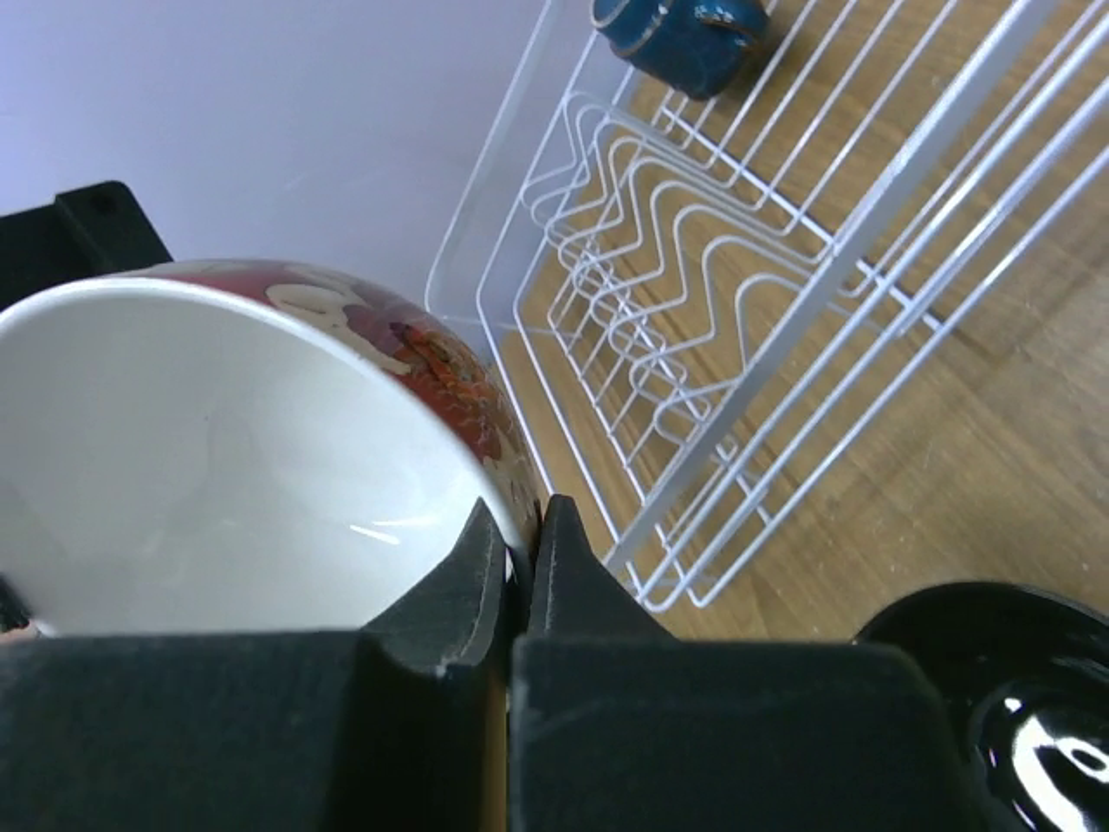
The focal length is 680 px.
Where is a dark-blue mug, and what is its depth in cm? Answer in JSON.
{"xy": [690, 44], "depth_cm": 36.7}
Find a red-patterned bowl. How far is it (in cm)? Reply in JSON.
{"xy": [248, 442], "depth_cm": 16.4}
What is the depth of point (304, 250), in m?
0.582
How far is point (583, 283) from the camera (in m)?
0.536
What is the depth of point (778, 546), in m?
0.335
